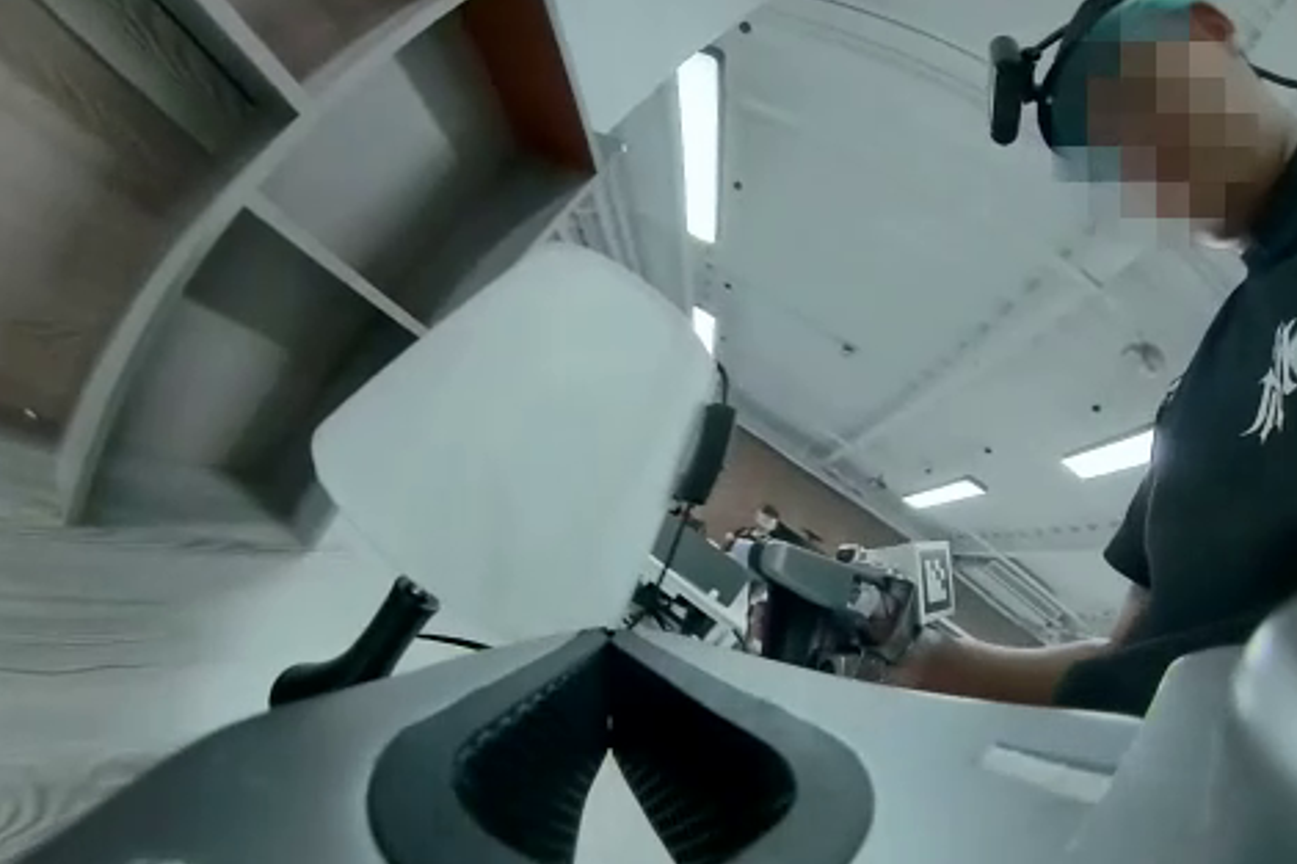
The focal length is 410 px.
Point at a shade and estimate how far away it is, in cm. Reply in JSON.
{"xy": [517, 459], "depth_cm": 17.1}
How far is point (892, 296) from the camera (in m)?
2.19
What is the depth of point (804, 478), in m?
4.45
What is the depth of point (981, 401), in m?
2.26
